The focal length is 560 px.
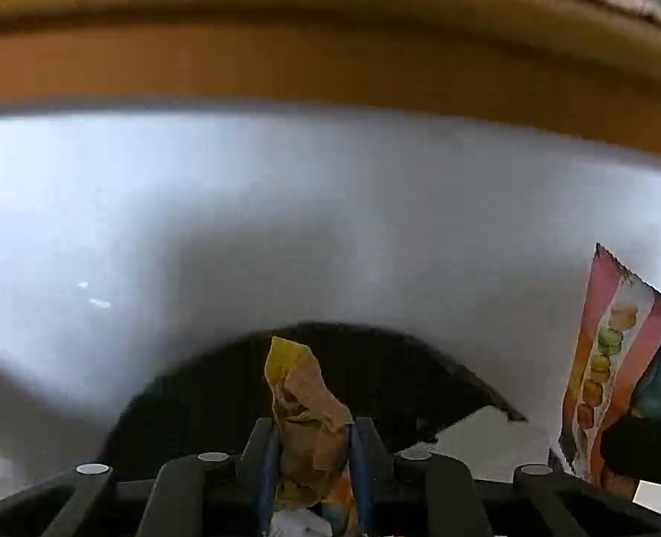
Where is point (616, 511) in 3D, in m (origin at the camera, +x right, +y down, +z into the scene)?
(0.047, 0.038, 0.075)

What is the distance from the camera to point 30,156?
23.6 cm

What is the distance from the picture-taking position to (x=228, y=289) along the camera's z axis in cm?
32.5

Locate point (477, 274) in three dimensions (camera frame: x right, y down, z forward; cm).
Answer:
(8.9, 0.3, 32.8)

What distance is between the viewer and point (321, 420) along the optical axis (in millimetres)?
150

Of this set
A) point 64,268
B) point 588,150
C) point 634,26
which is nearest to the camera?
point 634,26

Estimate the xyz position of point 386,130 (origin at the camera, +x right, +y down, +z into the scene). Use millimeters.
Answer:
(25, -62, 245)

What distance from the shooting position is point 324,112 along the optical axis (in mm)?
235

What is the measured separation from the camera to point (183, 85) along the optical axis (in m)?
0.19

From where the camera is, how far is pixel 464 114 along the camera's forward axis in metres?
0.21

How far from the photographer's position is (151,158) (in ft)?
0.81

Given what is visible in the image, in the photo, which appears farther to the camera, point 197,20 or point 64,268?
point 64,268

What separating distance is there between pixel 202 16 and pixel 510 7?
0.10 m

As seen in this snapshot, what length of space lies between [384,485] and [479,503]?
0.02 metres

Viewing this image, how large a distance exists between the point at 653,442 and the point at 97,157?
25.1cm

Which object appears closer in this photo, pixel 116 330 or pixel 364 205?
pixel 364 205

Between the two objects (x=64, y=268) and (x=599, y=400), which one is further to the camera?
(x=64, y=268)

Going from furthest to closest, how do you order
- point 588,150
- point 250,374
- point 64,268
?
point 250,374 > point 64,268 > point 588,150

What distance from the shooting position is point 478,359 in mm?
402

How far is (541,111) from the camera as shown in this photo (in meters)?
0.21

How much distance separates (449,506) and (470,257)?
0.808 feet

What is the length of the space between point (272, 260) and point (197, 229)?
4.7 cm

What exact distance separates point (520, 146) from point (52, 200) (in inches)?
9.23
